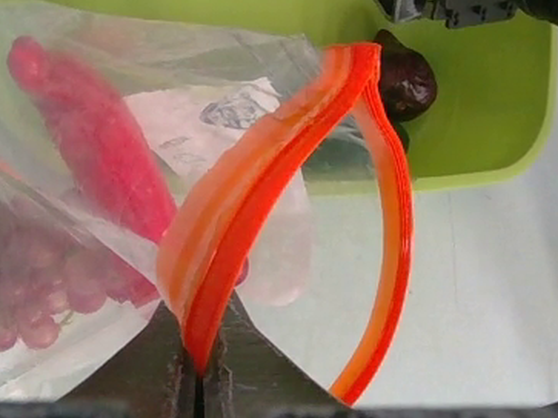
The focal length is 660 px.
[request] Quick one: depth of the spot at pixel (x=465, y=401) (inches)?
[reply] 19.9 inches.
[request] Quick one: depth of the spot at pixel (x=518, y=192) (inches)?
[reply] 21.2 inches.
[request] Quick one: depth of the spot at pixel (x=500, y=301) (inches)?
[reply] 20.7 inches.
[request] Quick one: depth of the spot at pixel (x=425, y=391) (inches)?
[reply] 19.0 inches.
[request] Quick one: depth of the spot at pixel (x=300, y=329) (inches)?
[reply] 16.8 inches.
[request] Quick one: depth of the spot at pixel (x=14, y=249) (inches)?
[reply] 10.6 inches.
